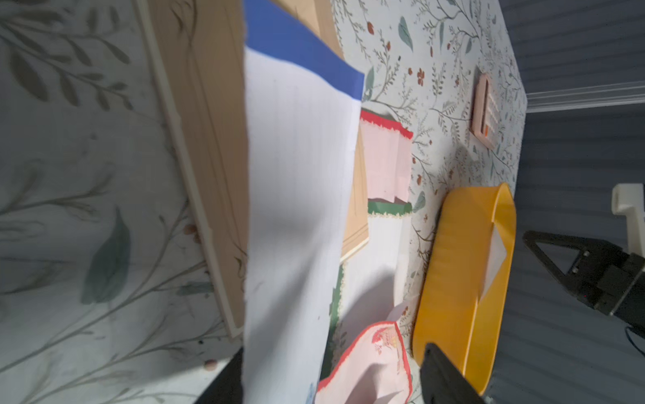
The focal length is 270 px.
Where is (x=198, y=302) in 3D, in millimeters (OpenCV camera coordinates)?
(-60, 46, 139)

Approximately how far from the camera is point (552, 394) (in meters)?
0.66

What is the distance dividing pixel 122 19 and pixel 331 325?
0.20 metres

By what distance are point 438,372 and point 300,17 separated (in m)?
0.16

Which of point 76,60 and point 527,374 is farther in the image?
point 527,374

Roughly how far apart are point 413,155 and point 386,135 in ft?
0.22

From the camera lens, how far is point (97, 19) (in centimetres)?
10.3

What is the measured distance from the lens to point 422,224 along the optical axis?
1.034 ft

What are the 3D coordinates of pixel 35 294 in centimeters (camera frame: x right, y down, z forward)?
(-9.7, 2.9, 10.0)

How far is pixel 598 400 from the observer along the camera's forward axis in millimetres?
604

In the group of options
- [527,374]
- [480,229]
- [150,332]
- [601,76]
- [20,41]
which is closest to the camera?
[20,41]

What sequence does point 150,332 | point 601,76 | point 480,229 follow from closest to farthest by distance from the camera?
1. point 150,332
2. point 480,229
3. point 601,76

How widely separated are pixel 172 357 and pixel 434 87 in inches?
12.64

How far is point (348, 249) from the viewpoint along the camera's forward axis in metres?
0.21

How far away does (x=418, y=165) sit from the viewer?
0.965ft

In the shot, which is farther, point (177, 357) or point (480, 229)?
point (480, 229)

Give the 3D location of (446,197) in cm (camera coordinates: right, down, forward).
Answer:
(16.2, -0.6, 35.0)

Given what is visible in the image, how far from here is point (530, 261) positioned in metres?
0.73

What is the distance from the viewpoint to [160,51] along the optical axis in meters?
0.12

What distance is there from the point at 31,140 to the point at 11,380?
0.245 feet

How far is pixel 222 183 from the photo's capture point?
0.14 metres

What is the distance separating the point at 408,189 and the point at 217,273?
20.7cm

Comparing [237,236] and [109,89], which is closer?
[109,89]
